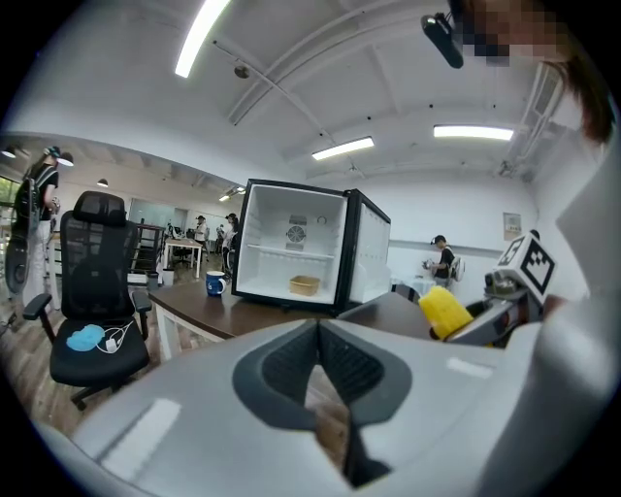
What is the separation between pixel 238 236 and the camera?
1.734 feet

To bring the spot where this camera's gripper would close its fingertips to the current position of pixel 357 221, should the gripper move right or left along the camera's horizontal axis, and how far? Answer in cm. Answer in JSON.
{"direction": "right", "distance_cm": 15.7}

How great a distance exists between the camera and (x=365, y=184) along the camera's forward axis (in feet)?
11.92

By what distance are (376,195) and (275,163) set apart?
2.72 metres

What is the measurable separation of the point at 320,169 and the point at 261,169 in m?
1.62

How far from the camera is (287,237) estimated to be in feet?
2.45

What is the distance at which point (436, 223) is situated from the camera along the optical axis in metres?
2.59

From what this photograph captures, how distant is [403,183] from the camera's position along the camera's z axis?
3.06 meters

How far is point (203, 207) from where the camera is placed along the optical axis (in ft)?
14.69

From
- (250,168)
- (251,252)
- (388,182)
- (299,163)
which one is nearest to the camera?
(251,252)

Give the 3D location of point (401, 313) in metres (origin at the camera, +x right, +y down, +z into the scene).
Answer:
(0.403, 0.298, 0.571)

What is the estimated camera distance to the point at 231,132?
2370mm

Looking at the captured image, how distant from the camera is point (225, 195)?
4.56 meters

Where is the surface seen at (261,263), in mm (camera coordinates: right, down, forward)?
(-262, 84, 731)

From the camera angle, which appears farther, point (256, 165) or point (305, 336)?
point (256, 165)

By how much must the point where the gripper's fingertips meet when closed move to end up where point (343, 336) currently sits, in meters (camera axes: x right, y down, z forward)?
(0.012, 0.002, -0.028)

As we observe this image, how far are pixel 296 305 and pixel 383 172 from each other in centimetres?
389.4

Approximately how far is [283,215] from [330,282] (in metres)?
0.41

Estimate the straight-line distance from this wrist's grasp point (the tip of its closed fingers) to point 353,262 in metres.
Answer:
0.43

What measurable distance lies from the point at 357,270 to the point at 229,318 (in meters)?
0.46

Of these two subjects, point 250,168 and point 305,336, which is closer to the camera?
point 305,336

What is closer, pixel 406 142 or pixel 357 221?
pixel 357 221

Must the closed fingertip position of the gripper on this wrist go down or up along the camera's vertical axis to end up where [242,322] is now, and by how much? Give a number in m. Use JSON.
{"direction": "down", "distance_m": 0.175}

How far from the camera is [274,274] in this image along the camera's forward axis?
73.4 centimetres

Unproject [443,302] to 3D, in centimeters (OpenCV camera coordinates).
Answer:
(17.2, 7.2, 14.7)

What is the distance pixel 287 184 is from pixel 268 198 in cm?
15.2

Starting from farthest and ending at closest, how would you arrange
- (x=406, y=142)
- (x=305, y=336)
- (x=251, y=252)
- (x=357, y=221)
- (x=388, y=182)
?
(x=388, y=182)
(x=406, y=142)
(x=251, y=252)
(x=357, y=221)
(x=305, y=336)
